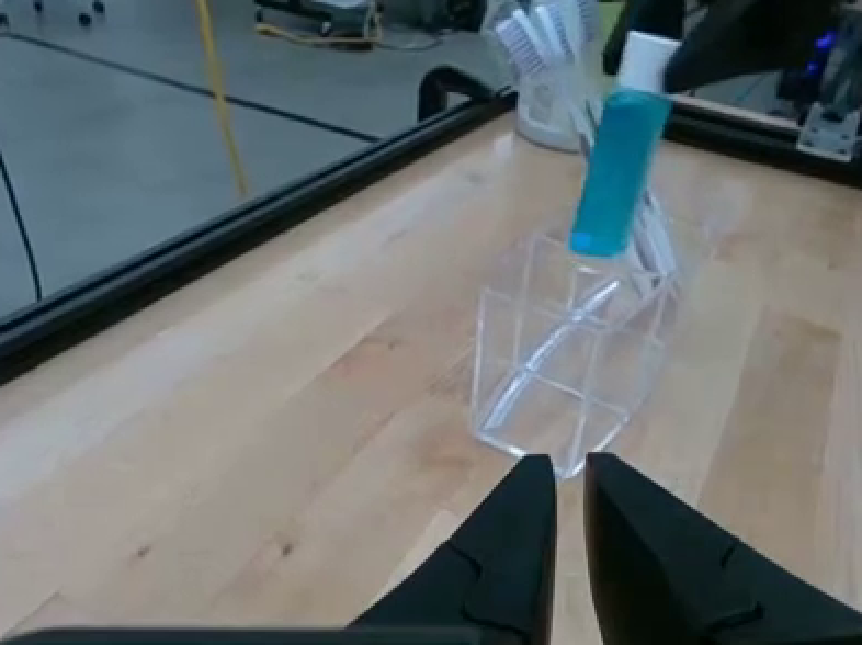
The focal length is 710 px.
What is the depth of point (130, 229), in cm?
221.5
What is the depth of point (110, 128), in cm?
286.8
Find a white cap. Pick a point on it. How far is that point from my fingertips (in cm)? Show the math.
Where the fingertips would meet: pixel (565, 476), depth ≈ 11.0 cm
White cap: pixel (648, 53), depth ≈ 26.8 cm
Ahead = object depth − fingertip depth = 26.8 − 11.0 = 15.8 cm
Right of the fingertips ≈ 4.6 cm
Down from the fingertips ≈ -13.2 cm
Total distance = √(ahead² + right² + down²) = √(15.8² + 4.6² + (-13.2)²) = 21.1 cm
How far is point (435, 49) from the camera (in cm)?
435.8
